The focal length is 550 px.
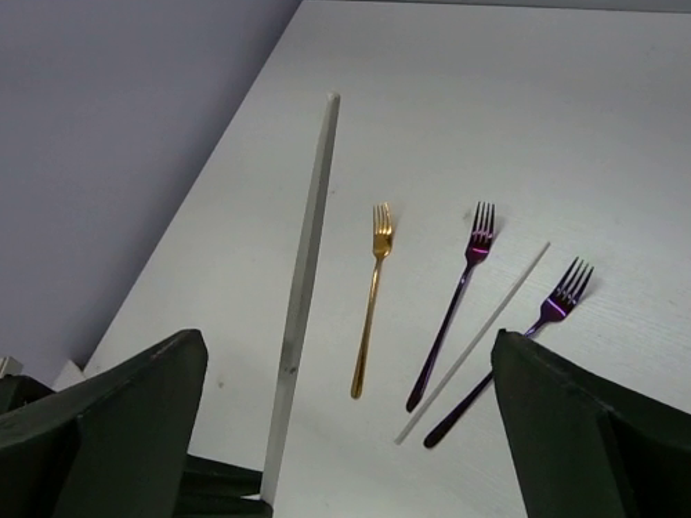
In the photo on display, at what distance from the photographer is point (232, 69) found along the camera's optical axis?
89.0 cm

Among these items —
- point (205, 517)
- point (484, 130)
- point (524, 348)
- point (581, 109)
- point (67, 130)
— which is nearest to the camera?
point (524, 348)

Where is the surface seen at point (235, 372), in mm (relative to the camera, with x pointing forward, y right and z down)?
(657, -133, 137)

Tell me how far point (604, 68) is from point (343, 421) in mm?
436

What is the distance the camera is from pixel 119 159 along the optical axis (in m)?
0.817

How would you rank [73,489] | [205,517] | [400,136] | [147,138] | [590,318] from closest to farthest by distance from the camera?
[73,489] < [205,517] < [590,318] < [400,136] < [147,138]

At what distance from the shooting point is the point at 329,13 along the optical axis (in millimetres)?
839

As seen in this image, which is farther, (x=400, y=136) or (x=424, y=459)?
(x=400, y=136)

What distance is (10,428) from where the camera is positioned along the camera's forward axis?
0.079 metres

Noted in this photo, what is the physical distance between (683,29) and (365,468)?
508mm

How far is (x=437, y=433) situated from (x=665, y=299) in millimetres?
219

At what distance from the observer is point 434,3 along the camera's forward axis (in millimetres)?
718

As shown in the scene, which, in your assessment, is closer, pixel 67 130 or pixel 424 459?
pixel 424 459

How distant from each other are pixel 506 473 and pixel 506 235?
0.216m

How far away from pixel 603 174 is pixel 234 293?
0.455 meters

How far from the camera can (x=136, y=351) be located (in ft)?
2.574

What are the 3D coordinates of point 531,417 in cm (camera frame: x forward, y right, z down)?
(11.6, 4.0, 3.4)

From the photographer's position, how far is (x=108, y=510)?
0.092 meters

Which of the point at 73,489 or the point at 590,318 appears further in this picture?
the point at 590,318

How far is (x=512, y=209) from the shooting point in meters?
0.533

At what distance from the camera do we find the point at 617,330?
437mm

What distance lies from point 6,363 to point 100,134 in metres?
0.629

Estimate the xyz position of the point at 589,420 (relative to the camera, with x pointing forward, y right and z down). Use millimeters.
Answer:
(88, 40, 26)
